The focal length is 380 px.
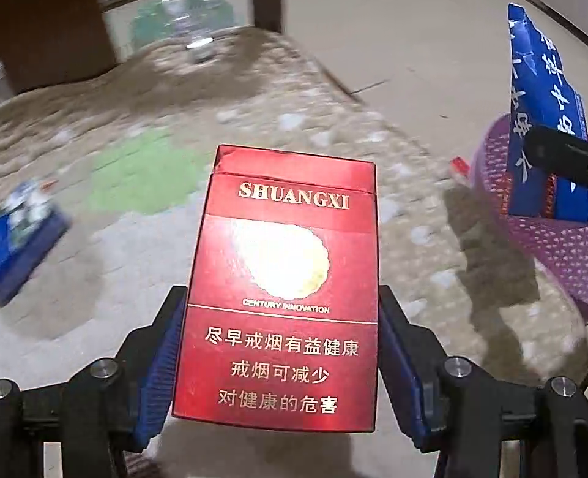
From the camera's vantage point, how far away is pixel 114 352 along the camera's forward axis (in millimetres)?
183

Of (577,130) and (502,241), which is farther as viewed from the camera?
(502,241)

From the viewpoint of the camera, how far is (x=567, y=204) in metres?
0.137

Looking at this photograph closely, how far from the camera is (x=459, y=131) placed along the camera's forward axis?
87.3 centimetres

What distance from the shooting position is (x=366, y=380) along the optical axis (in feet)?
0.316

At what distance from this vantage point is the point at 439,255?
0.211 meters

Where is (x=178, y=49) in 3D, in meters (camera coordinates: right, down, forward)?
(-0.106, -0.172, 0.302)

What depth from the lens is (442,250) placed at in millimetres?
212

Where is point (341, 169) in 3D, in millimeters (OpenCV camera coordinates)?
(15, -22, 119)

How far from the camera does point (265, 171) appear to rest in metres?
0.115

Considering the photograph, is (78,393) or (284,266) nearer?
(78,393)

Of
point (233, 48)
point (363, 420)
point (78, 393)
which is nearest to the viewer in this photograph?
point (78, 393)

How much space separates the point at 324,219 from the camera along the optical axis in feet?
0.367

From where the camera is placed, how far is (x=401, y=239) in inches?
8.57

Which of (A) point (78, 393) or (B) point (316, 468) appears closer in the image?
(A) point (78, 393)

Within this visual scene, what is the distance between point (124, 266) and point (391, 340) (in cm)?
17.1

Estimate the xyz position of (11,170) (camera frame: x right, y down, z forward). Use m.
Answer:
(-0.230, -0.049, 0.240)

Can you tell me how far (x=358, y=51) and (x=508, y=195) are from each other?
1.027m

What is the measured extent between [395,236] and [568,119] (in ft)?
0.391

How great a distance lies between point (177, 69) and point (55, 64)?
10.9 cm

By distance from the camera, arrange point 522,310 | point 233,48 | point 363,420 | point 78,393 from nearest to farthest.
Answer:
point 78,393
point 363,420
point 522,310
point 233,48

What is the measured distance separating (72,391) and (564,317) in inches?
9.71

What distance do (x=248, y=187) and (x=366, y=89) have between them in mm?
931
